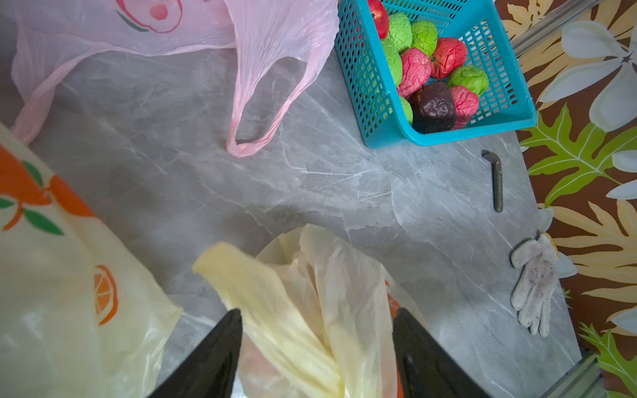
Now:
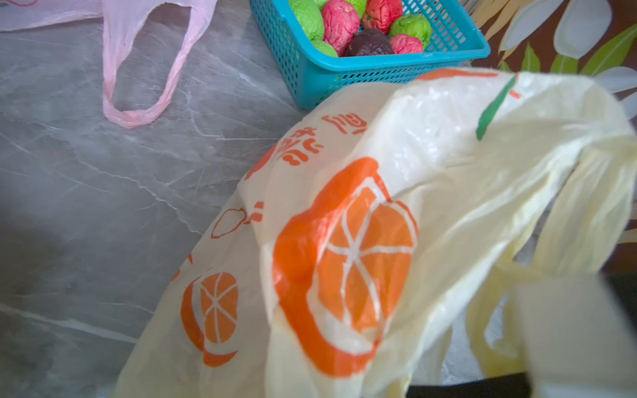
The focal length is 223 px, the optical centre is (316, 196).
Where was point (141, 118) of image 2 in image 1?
[249, 151]
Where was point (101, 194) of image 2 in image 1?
[219, 215]
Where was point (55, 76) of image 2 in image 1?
[181, 101]
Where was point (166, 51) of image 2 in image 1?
[264, 80]
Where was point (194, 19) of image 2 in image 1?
[308, 72]
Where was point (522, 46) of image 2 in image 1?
[559, 103]
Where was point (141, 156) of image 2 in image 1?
[246, 183]
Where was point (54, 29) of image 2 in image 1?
[178, 52]
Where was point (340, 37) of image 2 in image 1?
[411, 86]
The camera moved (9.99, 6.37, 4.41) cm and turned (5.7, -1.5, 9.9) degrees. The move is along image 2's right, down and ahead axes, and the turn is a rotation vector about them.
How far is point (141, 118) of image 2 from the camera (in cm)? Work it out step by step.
Match in image 1: (249, 151)
Lens distortion: small
Corrected for the turn = (249, 151) rotated by (-5.7, 1.5, -9.9) degrees = (251, 185)
Parallax in x = 251 - 141 = 110 px
Pixels from centre = 251 - 316 = -65 px
Depth = (focal length × move right - pixels from centre × move ahead) / parallax = (223 × 9.99 - (-65) × 4.41) / 110 = (2227.77 - (-286.65)) / 110 = 2514.42 / 110 = 22.9 cm
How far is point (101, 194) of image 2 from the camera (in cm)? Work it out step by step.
Match in image 1: (219, 215)
Lens distortion: small
Corrected for the turn = (219, 215) rotated by (-5.7, 1.5, -9.9) degrees = (231, 253)
Parallax in x = 231 - 101 = 130 px
Pixels from centre = 231 - 316 = -85 px
Depth = (focal length × move right - pixels from centre × move ahead) / parallax = (223 × 9.99 - (-85) × 4.41) / 130 = (2227.77 - (-374.85)) / 130 = 2602.62 / 130 = 20.0 cm
